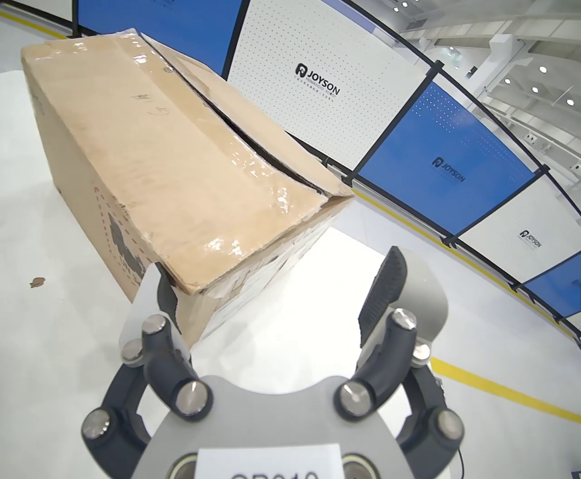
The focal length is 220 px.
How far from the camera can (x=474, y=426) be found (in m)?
1.159

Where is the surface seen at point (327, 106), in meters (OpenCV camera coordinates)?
(0.404, -1.209, 1.907)

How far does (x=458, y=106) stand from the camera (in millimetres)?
1666

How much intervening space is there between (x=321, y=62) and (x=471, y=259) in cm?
266.9

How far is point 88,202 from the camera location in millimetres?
187

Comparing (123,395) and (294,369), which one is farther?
(294,369)

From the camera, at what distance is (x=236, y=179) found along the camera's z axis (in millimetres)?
178

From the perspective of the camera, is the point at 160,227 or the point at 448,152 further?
the point at 448,152

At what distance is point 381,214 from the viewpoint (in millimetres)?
2077

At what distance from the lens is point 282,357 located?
28.3 cm

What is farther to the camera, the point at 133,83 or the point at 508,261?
the point at 508,261

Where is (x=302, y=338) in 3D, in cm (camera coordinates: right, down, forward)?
(2.7, 13.8, 31.0)

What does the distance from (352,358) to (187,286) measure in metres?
0.298

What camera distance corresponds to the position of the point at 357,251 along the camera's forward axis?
0.481 m

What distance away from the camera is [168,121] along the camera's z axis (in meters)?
0.185

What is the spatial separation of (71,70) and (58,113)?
0.215 feet

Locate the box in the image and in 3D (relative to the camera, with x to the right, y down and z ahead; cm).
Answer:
[171,182], at (-7.9, -4.2, 15.5)

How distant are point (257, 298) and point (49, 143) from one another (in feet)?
0.964
